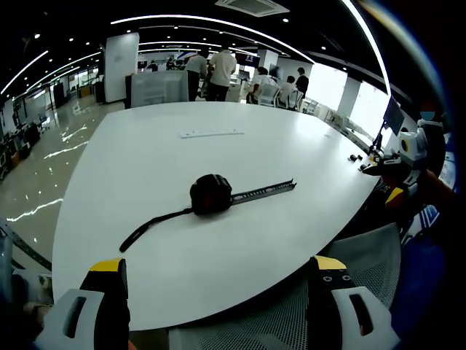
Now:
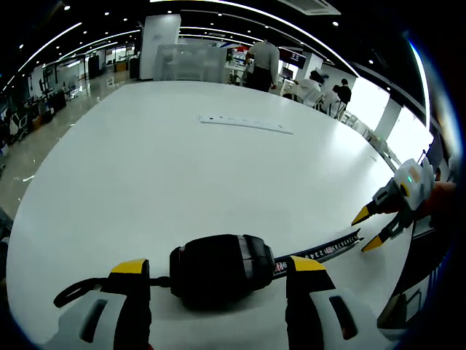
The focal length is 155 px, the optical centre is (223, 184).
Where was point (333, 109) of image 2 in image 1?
[292, 99]
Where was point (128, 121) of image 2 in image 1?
[132, 143]
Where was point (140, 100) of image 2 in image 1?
[131, 126]
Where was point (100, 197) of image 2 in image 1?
[138, 185]
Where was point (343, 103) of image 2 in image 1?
[300, 92]
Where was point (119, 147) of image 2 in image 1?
[136, 159]
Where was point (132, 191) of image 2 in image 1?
[157, 179]
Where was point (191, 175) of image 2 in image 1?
[185, 166]
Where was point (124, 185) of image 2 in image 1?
[150, 177]
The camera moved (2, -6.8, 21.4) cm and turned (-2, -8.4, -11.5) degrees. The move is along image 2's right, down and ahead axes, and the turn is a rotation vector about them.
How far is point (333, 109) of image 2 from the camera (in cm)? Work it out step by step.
Same point in image 1: (292, 99)
Lens distortion: too large to triangulate
Depth by eye ≈ 240.7 cm
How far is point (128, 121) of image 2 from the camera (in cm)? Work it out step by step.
Same point in image 1: (132, 143)
Lens distortion: too large to triangulate
Depth by eye ≈ 32.7 cm
